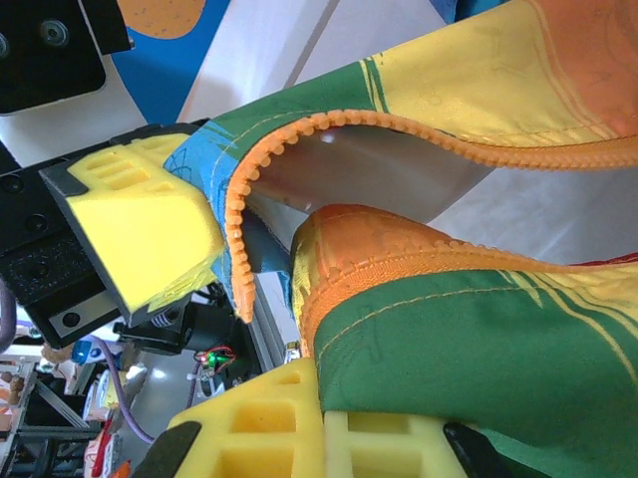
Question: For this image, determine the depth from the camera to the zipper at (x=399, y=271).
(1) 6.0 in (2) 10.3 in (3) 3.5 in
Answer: 3

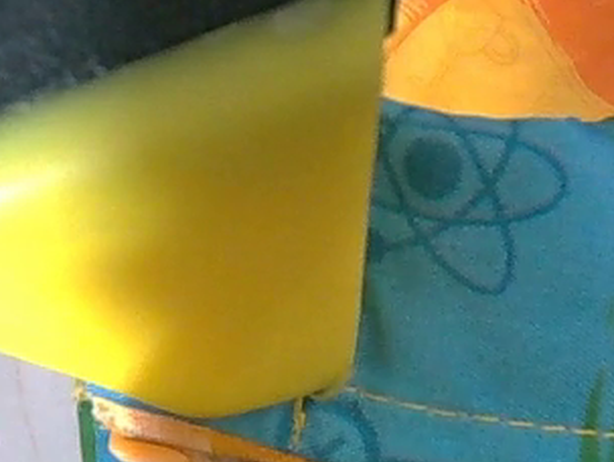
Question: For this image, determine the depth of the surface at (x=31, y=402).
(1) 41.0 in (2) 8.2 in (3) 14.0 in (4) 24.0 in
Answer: 2

